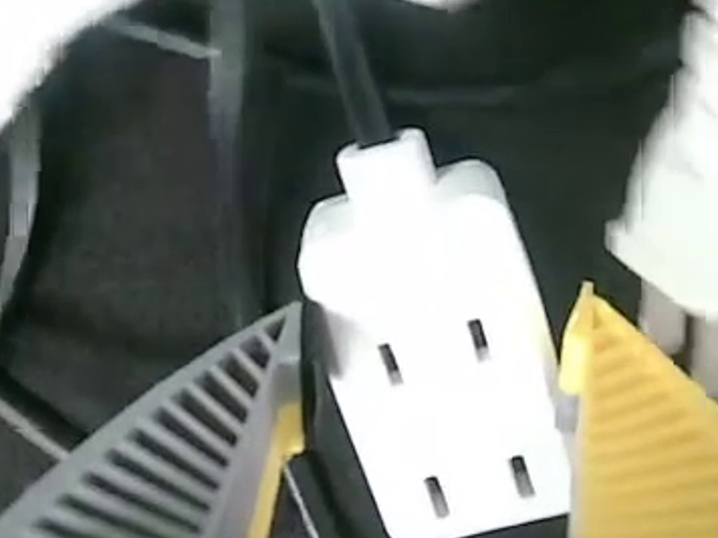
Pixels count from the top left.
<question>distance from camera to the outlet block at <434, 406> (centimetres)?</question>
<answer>12.5 centimeters</answer>
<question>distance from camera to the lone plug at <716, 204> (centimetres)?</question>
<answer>11.2 centimeters</answer>
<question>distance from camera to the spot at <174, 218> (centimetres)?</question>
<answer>12.7 centimeters</answer>
